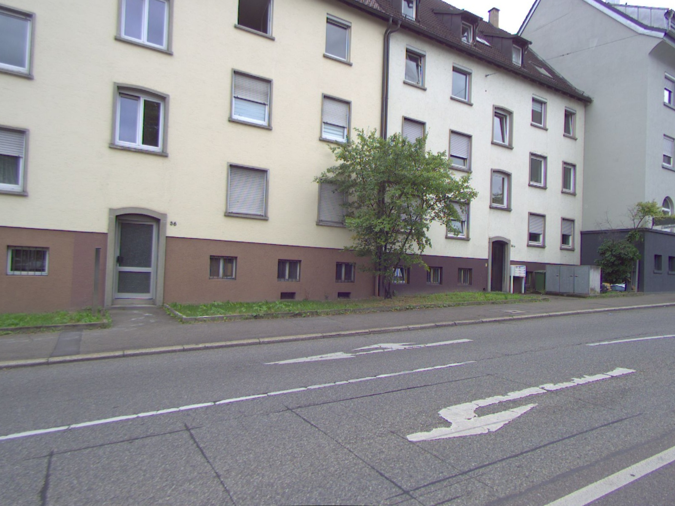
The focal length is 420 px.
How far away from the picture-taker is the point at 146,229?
12158mm

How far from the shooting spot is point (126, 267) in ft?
39.2

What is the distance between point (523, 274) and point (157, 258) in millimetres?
17372

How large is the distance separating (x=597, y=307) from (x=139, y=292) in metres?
14.9

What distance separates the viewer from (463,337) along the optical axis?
8448mm

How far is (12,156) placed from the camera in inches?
417

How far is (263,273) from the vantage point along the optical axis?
13.7 meters

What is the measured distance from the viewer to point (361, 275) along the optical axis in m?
15.7

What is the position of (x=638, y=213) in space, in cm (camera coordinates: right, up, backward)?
(1476, 186, -2056)

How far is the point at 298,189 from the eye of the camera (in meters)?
14.4

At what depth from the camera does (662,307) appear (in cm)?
1415

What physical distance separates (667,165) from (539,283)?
9653 mm

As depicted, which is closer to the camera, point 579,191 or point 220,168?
point 220,168

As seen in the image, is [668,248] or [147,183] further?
[668,248]

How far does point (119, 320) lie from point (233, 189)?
5470 millimetres

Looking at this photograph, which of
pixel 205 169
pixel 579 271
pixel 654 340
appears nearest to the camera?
pixel 654 340

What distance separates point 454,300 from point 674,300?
10063mm

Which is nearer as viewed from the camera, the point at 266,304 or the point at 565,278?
the point at 266,304

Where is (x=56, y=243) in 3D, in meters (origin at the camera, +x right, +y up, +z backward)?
(-7.36, 0.24, -10.80)

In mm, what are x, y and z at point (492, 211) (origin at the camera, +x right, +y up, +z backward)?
(7220, 1894, -19535)

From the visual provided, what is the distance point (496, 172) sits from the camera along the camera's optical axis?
19990 millimetres

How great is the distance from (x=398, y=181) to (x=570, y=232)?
1499 cm

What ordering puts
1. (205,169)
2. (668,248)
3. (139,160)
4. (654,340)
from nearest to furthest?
(654,340)
(139,160)
(205,169)
(668,248)
